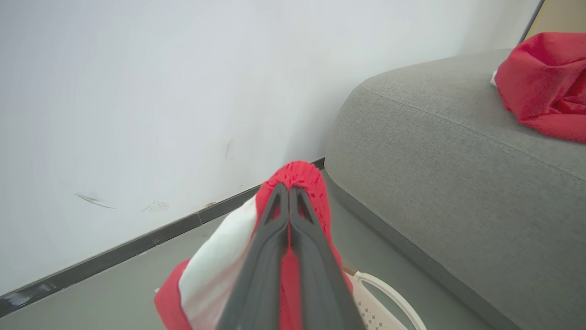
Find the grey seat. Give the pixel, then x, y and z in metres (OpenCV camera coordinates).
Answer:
[448, 161], at (0.227, 0.002, 0.318)

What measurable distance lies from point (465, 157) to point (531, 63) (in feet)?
0.438

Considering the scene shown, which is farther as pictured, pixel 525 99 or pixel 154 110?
pixel 154 110

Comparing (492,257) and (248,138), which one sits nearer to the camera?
(492,257)

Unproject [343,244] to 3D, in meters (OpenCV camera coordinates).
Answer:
(0.121, 0.199, 0.525)

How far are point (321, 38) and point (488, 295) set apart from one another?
54.3 centimetres

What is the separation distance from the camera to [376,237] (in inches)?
21.23

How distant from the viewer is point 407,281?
459mm

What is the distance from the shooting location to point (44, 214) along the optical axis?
13.39 inches

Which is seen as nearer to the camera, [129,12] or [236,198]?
[129,12]

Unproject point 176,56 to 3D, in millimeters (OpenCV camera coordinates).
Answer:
(-179, -161, 341)

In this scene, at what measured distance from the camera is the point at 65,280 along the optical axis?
408 mm

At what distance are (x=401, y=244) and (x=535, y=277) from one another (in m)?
0.207

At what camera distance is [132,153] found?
377 mm

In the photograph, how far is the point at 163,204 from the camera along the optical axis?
1.520 feet

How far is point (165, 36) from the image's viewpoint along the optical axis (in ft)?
1.049

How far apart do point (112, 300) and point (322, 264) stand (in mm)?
543

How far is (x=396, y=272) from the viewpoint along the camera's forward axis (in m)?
0.472

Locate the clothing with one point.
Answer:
[302,183]
